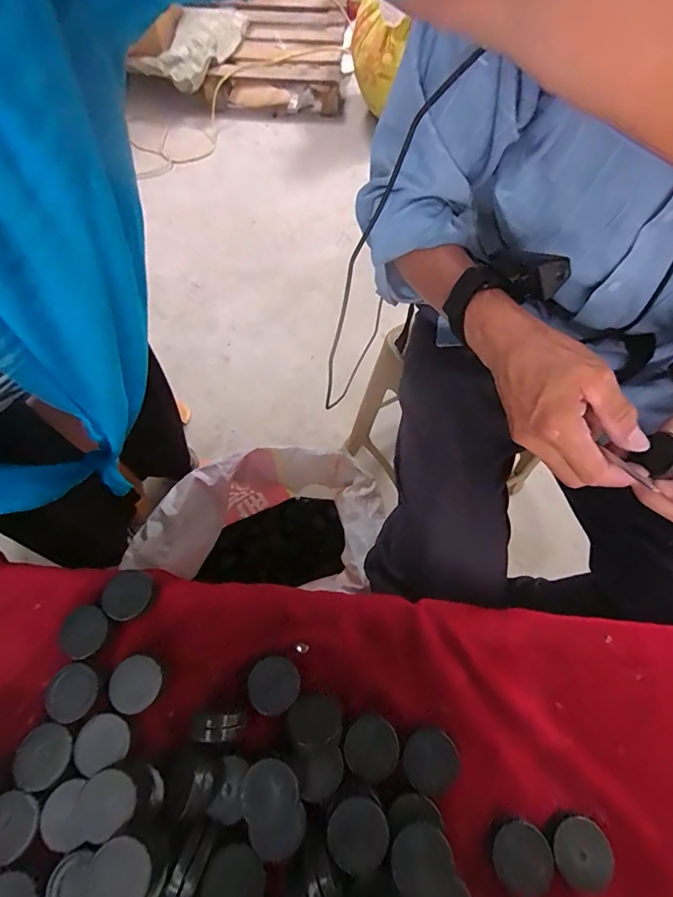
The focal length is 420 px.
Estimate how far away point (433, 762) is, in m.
0.25
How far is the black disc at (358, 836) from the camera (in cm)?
22.8
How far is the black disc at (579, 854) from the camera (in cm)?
23.6
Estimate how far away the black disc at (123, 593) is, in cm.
29.4
